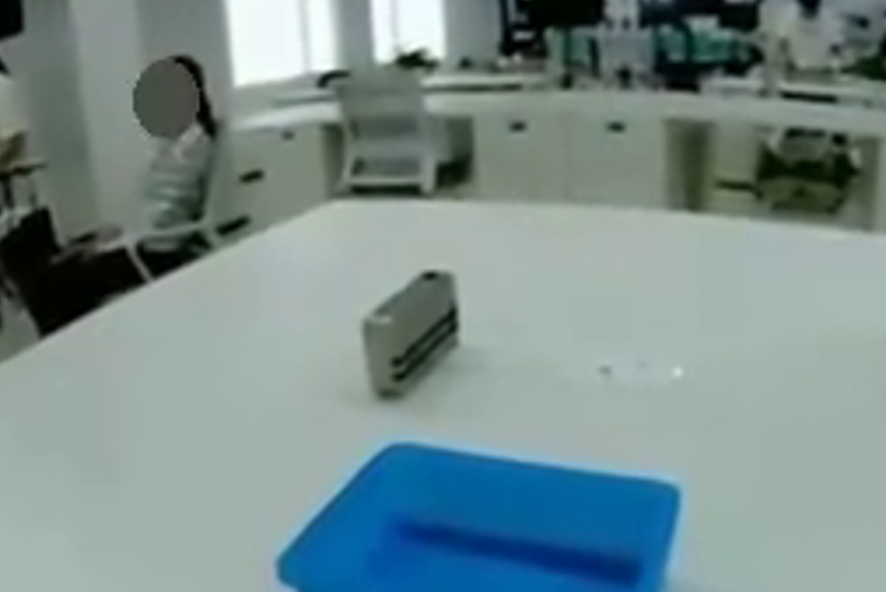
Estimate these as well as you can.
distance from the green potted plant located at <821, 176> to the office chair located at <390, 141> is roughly 265.1 centimeters
